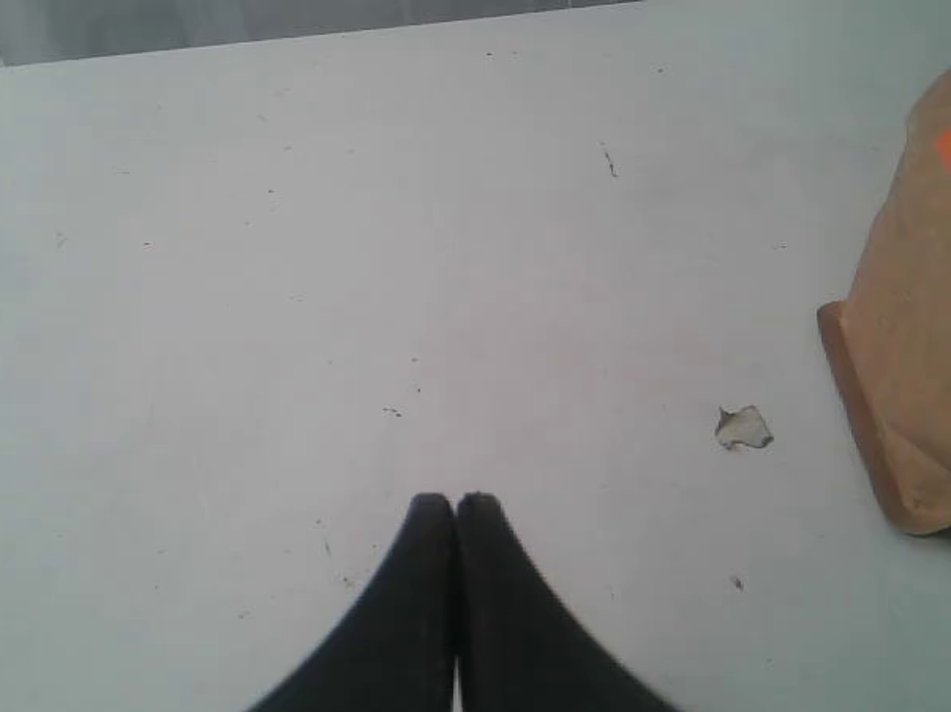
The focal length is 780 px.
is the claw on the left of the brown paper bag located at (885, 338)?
yes
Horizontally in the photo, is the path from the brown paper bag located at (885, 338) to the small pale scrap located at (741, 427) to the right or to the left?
left
